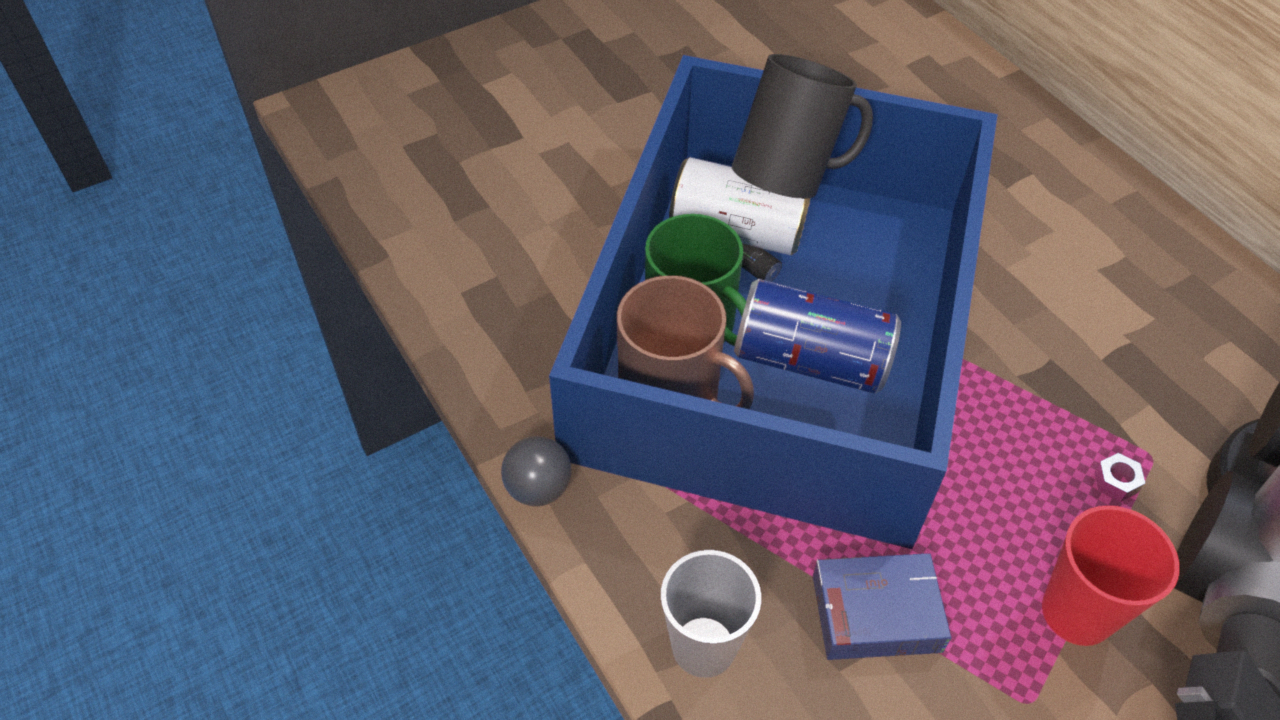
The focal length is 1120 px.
Q1. Depth to the box located at <880, 606>, please. Use inches. Leave out the unit.
A1. 32.9

Q2. I want to know how far the cup located at <709, 610> is from the camera. Use inches. Leave out the unit.
A2. 33.3

Q3. How far back from the lens is the can located at <818, 336>? Use inches. Leave out the unit.
A3. 34.3

Q4. Which has the larger depth value, point <1119, 515> or the mug located at <676, 331>?
A4. mug located at <676, 331>

Q5. Any idea how far the can located at <818, 336> is from the box located at <880, 606>? Use inches. Leave out the unit.
A5. 8.2

